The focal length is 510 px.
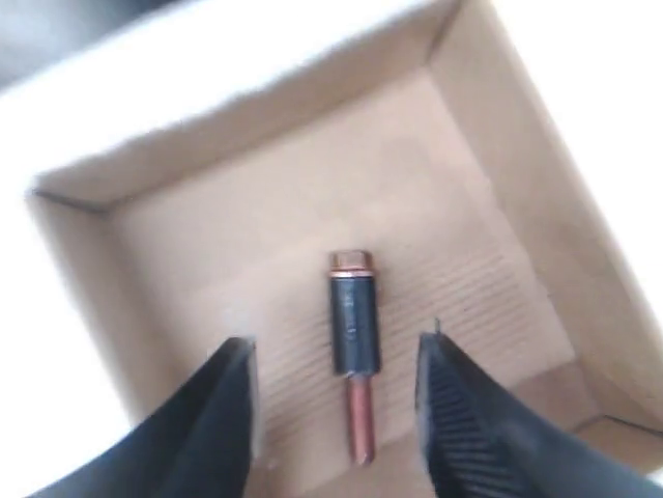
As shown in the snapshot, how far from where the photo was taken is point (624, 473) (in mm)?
65

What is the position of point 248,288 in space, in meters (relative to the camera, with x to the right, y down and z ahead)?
(-0.037, 0.027, 0.224)

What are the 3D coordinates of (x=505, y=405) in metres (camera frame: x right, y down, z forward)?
(0.028, 0.029, 0.085)

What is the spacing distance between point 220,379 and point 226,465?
1.4 cm

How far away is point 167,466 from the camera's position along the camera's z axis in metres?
0.068

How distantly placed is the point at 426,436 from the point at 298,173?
0.144m

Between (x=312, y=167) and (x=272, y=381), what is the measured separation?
95mm

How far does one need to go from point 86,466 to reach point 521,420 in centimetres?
6.3

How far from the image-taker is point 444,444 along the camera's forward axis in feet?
0.312

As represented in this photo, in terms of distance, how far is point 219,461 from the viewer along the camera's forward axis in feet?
0.275

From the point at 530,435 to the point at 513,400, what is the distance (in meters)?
0.011

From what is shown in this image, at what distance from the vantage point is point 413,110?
0.236m

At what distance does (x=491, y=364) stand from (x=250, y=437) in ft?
0.478

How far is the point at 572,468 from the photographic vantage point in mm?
66

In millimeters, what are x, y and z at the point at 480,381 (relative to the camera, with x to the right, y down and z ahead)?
(27, 28, 93)

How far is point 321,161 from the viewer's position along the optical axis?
23.2cm

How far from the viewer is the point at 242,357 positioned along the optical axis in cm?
10.2

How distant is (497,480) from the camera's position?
0.068 metres
